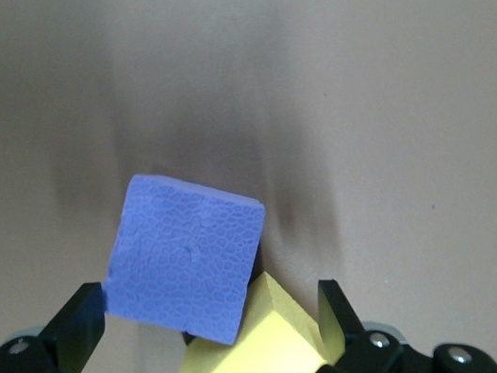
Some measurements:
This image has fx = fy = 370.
**Question:** in the image, relative to the yellow block at (x=277, y=346), is the purple block at (x=183, y=254) left or right?
**Answer:** left

**Question:** Compared to the yellow block at (x=277, y=346), which way vertically is the purple block at (x=183, y=254) in the image, down or up?
**Answer:** up

